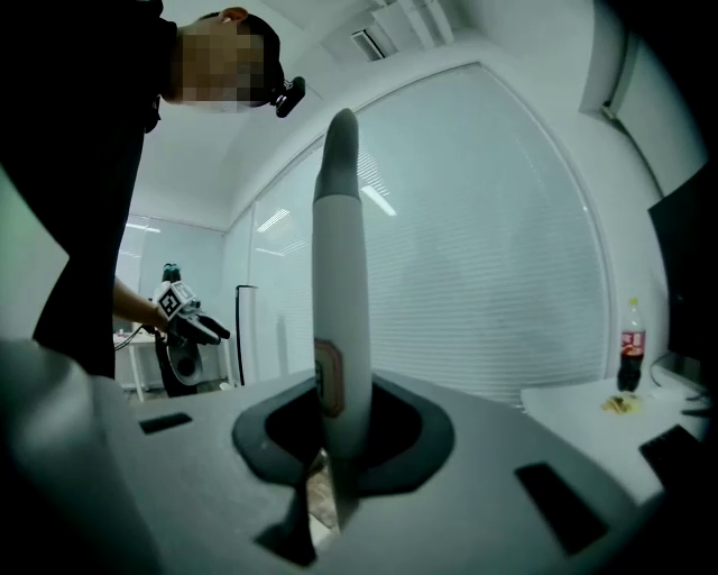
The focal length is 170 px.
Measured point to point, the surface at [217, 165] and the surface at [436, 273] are 137.2 inches apart.
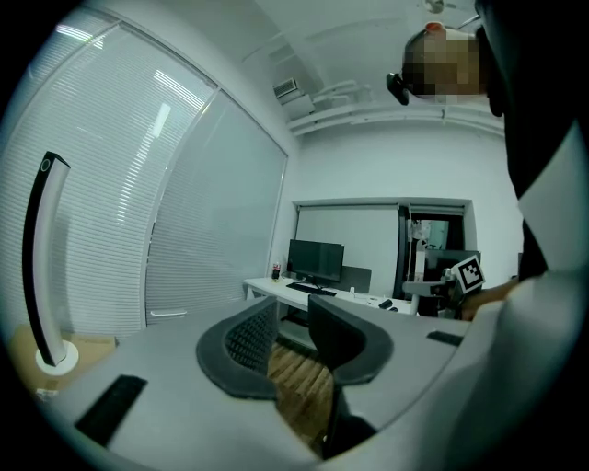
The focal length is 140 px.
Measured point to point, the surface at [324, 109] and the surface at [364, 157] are 37.7 inches apart.
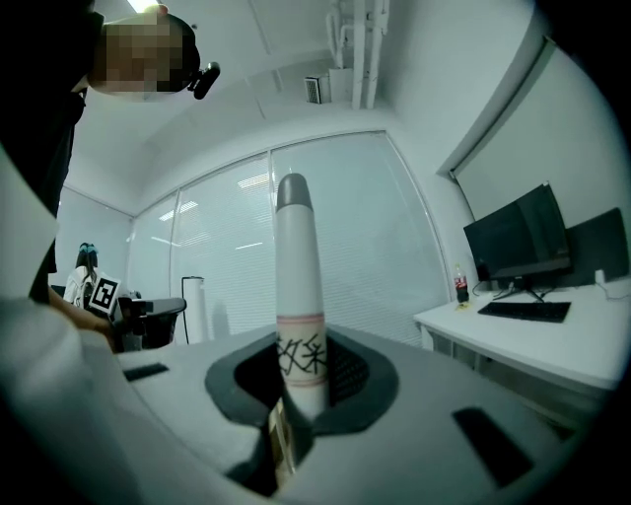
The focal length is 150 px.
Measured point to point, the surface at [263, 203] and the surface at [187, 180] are 43.2 inches apart.
